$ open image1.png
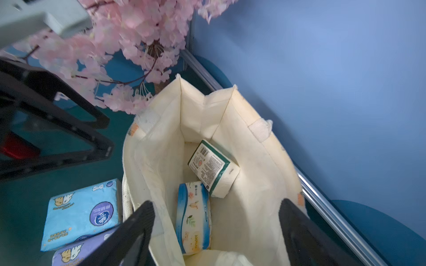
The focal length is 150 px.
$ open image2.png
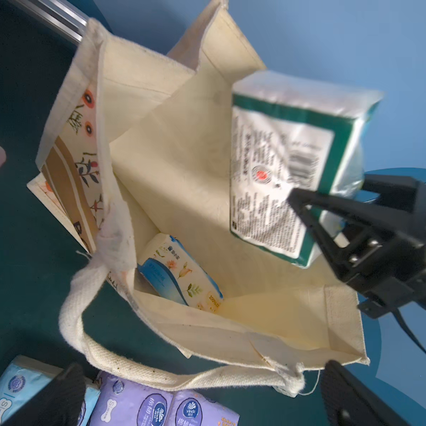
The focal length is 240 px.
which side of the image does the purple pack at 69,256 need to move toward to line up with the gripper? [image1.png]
right

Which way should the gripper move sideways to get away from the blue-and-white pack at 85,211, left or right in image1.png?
right

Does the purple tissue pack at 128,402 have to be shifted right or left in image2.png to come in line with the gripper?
right

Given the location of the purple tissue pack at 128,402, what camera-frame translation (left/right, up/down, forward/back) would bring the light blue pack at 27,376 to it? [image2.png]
9.1 centimetres to the right, then 6.0 centimetres down, then 4.9 centimetres forward

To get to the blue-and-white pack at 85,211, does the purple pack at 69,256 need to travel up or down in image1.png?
up

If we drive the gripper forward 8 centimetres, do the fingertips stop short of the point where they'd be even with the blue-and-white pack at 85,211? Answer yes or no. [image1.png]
yes

